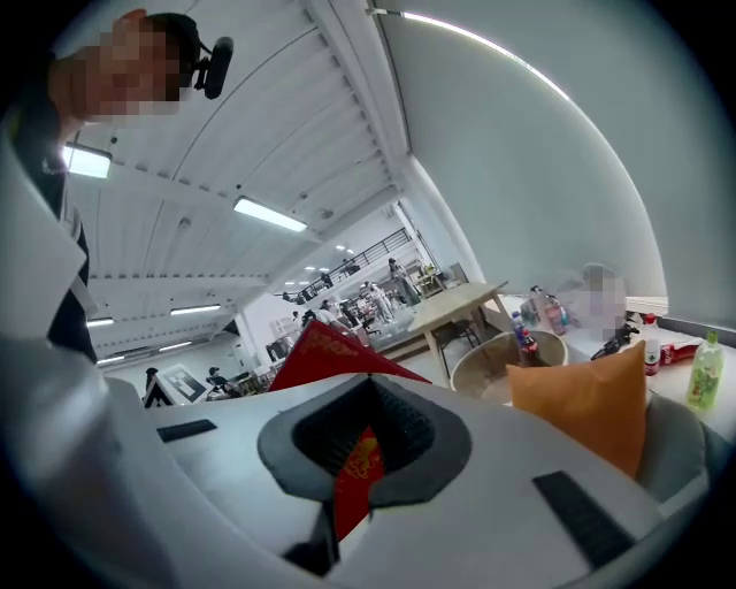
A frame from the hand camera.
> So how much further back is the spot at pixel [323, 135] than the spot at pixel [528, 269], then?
1.6 ft
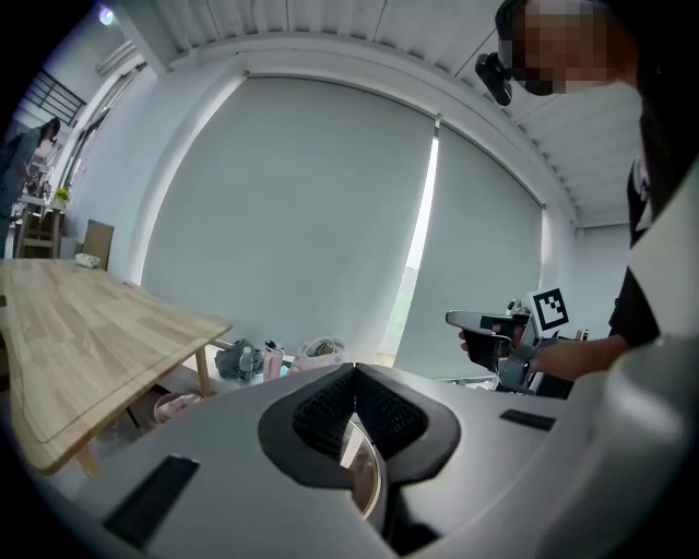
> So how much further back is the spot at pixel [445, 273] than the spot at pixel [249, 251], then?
0.6 ft
